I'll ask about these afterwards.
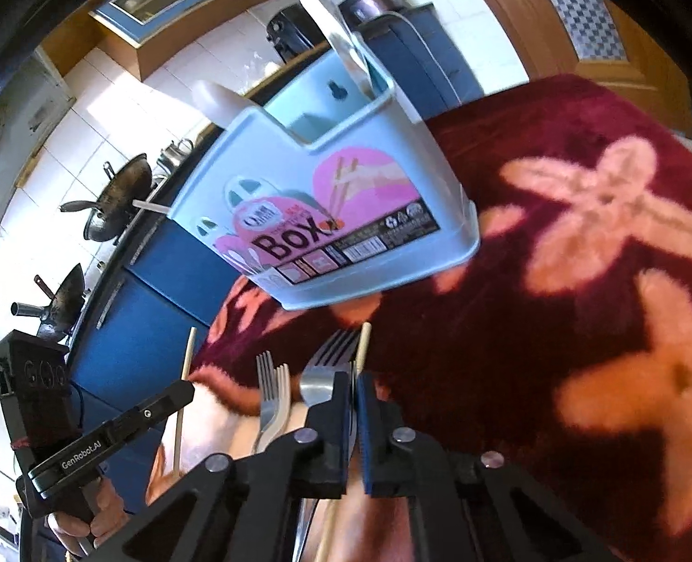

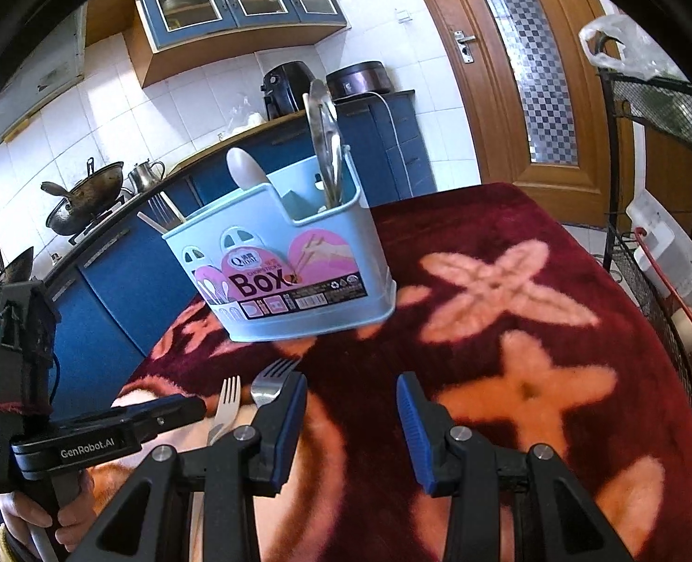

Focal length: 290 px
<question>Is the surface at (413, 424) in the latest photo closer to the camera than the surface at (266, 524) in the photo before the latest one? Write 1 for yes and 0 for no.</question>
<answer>0</answer>
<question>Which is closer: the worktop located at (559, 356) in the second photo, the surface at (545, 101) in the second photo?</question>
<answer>worktop located at (559, 356) in the second photo</answer>
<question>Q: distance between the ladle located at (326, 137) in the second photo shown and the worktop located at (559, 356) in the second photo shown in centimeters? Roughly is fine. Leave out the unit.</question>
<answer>23</answer>
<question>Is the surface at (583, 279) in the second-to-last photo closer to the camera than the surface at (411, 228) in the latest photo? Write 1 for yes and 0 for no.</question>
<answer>1</answer>
